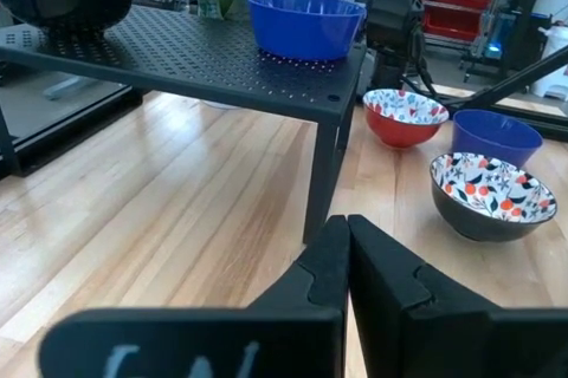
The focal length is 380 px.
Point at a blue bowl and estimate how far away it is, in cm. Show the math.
Pixel: (307, 24)
Edges: (250, 20), (355, 33)
Apparent span = sqrt((355 - 250)^2 + (33 - 20)^2) = 106 px
Real span: about 10.1 cm
Depth = focal length * real span / apparent span = 380 * 10.1 / 106 = 36.2 cm
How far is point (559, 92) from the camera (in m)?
3.49
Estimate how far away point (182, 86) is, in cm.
29.0
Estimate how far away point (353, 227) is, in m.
0.10
